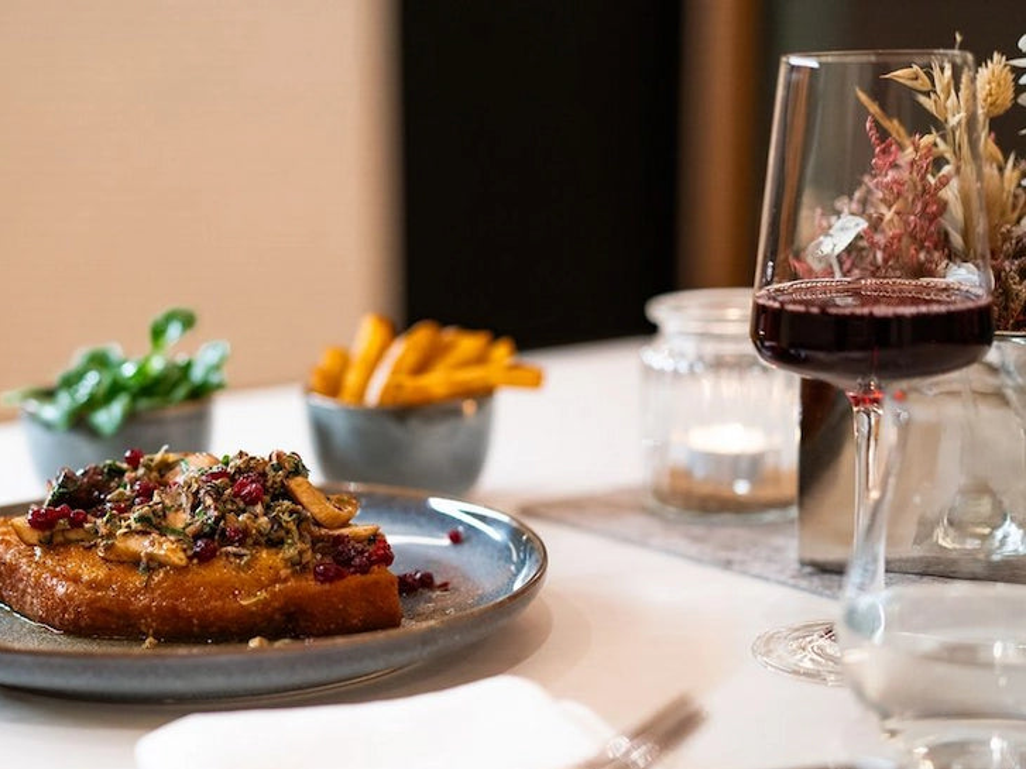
What's the front-to-back distance from the gray ceramic plate seen at <160, 673> to the metal bowl of fries seen at <411, 404>, relative to the camera?

312 millimetres, approximately.

Give an estimate of the distance between pixel <920, 473> and the gray ceramic plate seen at <160, 673>.

I get 320 millimetres.

Find the depth of the red wine glass.

Around 927 millimetres.

Next, the distance between the red wine glass seen at <870, 257> and the metal bowl of fries seen at <411, 404>.

My estimate is 304 millimetres.

Roughly how far is pixel <385, 723> from pixel <329, 582> in the actual scene?

approx 110 millimetres

